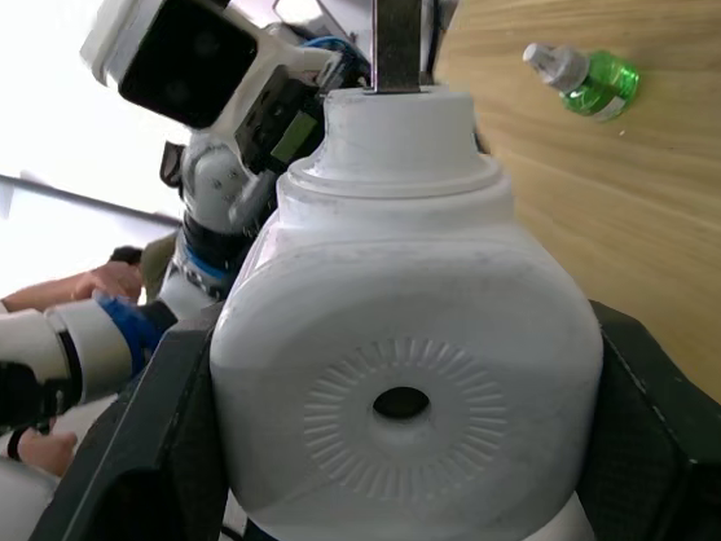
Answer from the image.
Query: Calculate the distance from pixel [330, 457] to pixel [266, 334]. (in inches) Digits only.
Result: 1
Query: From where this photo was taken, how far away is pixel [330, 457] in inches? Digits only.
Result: 3
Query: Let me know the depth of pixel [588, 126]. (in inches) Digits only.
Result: 14
